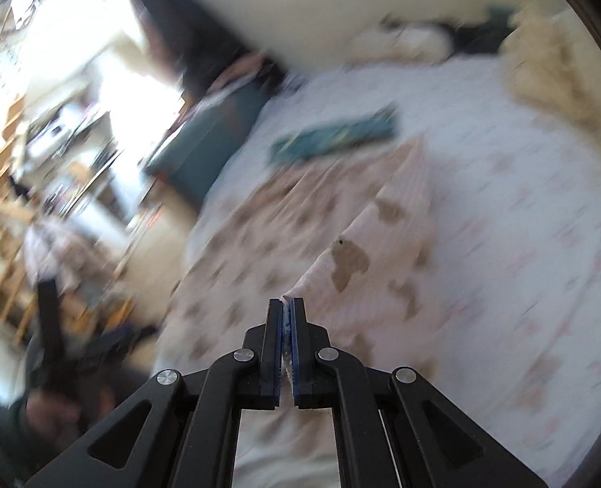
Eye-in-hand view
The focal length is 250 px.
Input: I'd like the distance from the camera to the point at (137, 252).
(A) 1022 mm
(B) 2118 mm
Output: B
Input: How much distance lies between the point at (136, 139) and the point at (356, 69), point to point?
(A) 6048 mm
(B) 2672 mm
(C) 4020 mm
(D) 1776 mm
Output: B
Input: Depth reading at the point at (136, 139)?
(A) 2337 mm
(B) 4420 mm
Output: A
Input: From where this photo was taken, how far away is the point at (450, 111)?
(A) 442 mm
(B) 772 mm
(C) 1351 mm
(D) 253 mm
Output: A
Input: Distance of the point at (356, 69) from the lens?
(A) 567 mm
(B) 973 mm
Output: B
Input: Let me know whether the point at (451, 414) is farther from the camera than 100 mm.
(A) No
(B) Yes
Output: A
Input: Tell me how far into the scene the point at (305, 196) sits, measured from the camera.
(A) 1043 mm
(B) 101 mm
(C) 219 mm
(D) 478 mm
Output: D
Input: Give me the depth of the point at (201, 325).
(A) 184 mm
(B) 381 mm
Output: B
